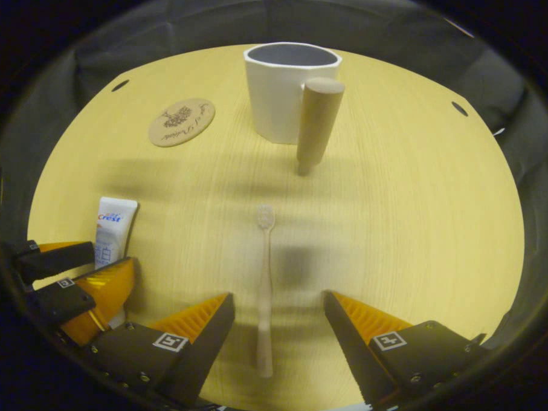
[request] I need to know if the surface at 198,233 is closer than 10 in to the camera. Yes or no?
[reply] yes
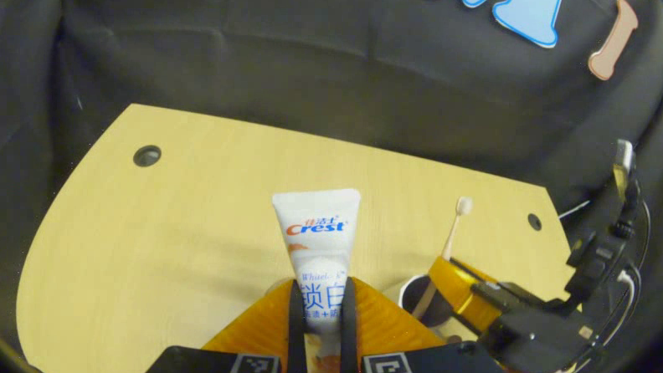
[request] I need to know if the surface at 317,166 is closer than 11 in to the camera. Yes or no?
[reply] no
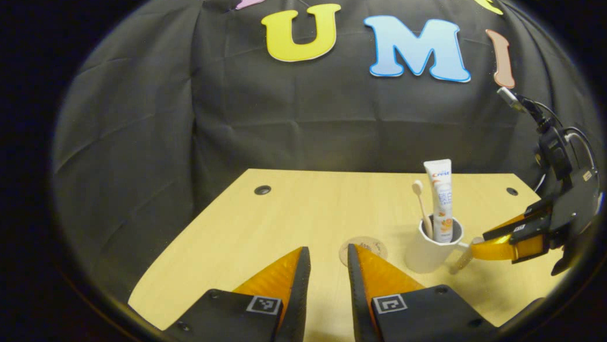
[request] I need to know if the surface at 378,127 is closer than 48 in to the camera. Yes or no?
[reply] yes
